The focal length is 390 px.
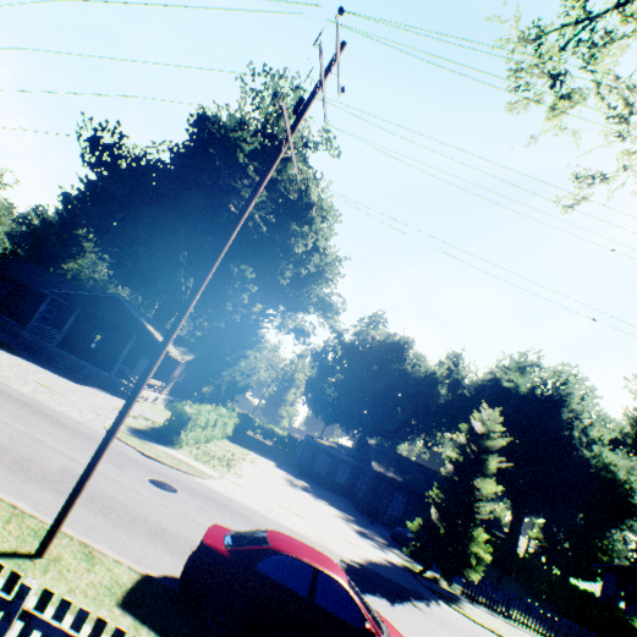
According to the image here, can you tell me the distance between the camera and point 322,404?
5891 centimetres

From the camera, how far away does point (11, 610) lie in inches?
140

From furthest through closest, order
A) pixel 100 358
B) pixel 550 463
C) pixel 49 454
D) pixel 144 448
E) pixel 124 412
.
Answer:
pixel 550 463, pixel 100 358, pixel 144 448, pixel 49 454, pixel 124 412

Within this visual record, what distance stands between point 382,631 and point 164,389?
101 ft

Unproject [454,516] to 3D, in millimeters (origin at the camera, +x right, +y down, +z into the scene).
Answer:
(6661, 9716, 19433)

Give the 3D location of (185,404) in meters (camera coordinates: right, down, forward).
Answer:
(-7.05, 4.50, 20.57)

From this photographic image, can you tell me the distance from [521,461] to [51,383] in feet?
129

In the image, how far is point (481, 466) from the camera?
20.1 meters

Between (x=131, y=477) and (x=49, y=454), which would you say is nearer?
(x=49, y=454)

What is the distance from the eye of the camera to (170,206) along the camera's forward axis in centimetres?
3263

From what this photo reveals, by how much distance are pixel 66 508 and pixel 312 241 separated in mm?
39747

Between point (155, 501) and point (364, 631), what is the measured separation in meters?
7.30

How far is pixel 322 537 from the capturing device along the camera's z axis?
658 inches

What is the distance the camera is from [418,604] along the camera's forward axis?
46.7 feet

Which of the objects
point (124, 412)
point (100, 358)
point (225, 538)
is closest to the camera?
point (124, 412)

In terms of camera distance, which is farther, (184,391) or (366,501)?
(184,391)

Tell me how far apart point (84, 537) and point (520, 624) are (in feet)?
71.3

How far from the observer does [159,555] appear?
8398mm

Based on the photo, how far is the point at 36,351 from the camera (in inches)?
1201

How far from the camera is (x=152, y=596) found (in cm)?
665

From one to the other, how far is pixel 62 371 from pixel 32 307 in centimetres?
1165

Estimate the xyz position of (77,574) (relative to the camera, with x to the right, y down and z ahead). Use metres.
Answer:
(-3.87, 4.10, 6.23)

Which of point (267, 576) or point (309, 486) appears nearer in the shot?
point (267, 576)
